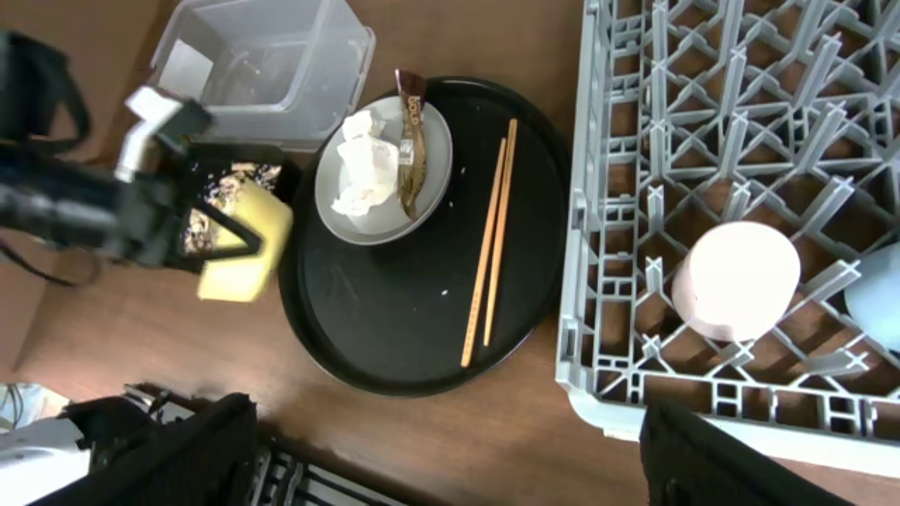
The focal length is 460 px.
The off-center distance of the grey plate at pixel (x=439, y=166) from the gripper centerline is 1.0 cm to the left.
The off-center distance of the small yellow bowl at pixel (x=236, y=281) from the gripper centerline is 19.8 cm to the left.
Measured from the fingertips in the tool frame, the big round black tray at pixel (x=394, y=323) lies 5.8 cm to the left, 20.3 cm down and 34.2 cm forward.
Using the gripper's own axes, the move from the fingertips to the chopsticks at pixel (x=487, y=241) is 3.9 cm to the right, 11.2 cm down and 35.6 cm forward.
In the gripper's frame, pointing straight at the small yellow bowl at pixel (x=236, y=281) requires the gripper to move down.
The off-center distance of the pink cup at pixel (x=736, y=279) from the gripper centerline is 17.5 cm to the right.
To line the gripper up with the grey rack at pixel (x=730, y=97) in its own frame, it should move 22.7 cm to the right and 3.3 cm up.
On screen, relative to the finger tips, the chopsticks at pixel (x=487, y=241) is higher.
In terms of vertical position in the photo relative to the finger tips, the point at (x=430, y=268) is further up.
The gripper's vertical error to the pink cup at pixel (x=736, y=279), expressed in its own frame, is 5.8 cm down.
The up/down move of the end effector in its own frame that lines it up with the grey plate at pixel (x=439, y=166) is 5.1 cm down.
